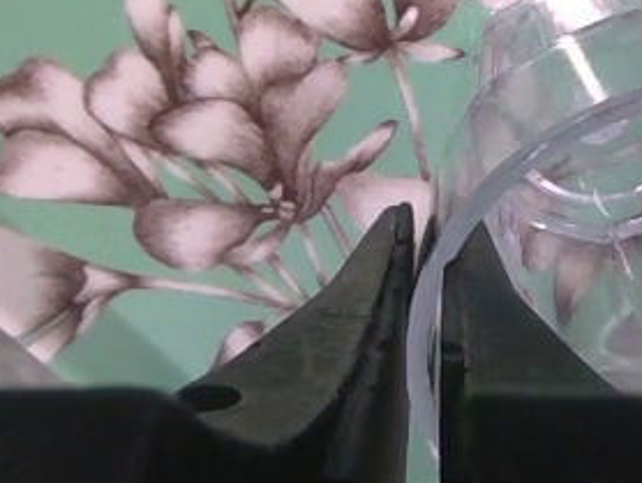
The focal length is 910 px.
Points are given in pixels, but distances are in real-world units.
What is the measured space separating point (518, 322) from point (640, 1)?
12.5 cm

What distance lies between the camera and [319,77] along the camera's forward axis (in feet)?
0.669

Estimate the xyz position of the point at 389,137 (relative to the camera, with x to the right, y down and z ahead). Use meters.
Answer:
(0.016, -0.024, 0.209)

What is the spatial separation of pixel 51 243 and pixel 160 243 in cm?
2.4

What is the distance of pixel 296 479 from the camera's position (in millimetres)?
50

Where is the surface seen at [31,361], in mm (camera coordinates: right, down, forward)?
(-69, 28, 239)

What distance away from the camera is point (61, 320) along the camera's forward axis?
220 mm

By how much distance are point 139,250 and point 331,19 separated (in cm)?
7.0

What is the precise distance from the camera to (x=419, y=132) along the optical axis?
0.208 metres

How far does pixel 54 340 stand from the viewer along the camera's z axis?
21.7cm

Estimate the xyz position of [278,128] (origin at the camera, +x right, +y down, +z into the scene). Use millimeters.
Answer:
(-9, -26, 209)

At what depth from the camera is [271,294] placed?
0.225 metres

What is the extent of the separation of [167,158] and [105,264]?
0.099ft

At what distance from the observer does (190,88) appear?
8.12 inches

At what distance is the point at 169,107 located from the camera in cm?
20.8

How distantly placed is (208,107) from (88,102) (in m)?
0.026

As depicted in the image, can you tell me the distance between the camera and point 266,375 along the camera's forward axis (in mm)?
83
